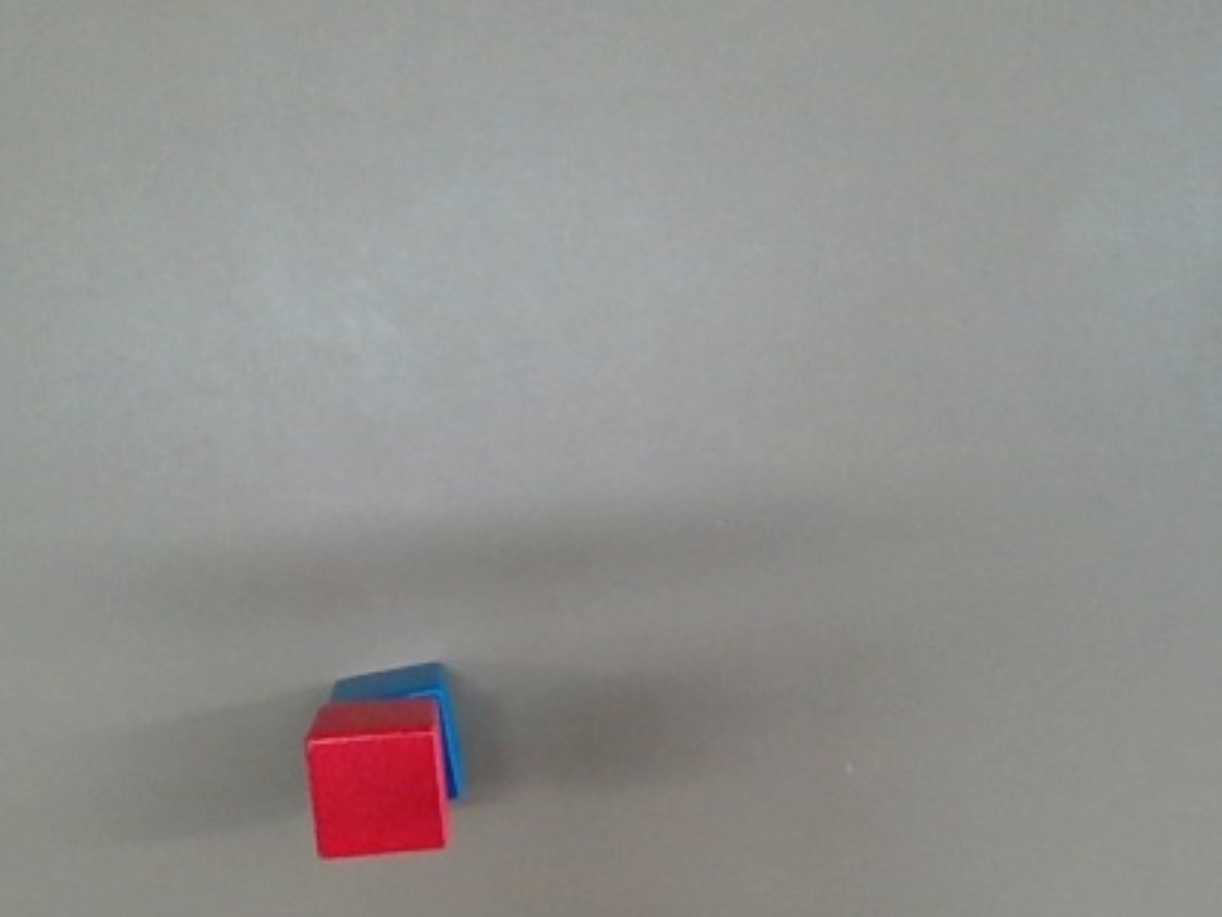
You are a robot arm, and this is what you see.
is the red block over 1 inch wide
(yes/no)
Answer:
Yes
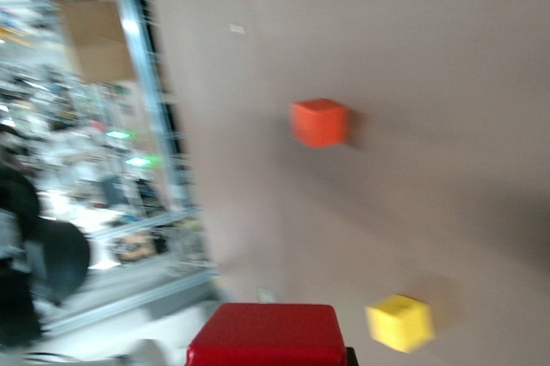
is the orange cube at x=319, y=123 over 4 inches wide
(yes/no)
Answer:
No
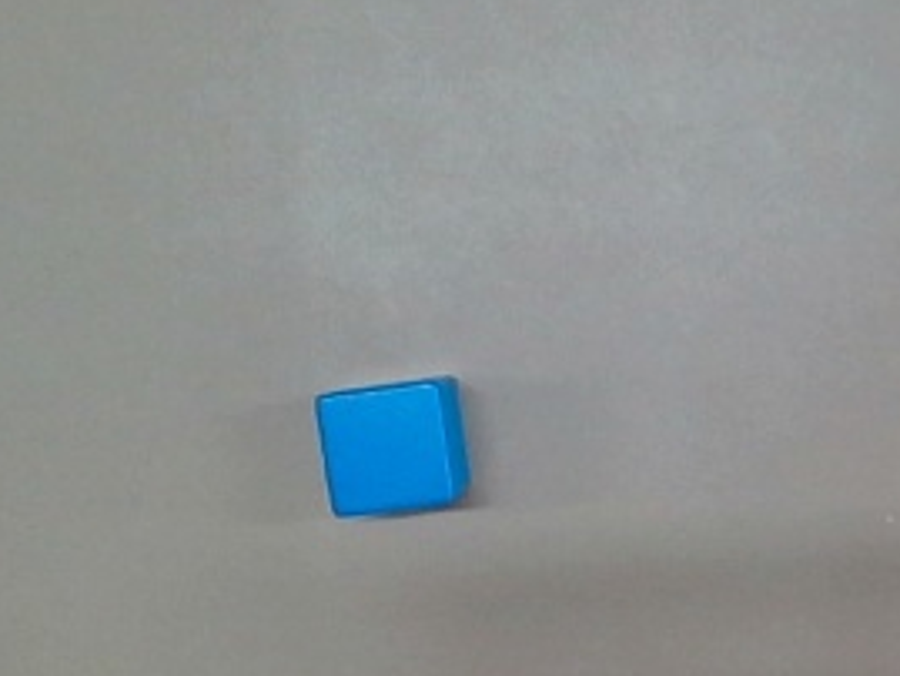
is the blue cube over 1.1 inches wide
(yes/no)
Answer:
Yes
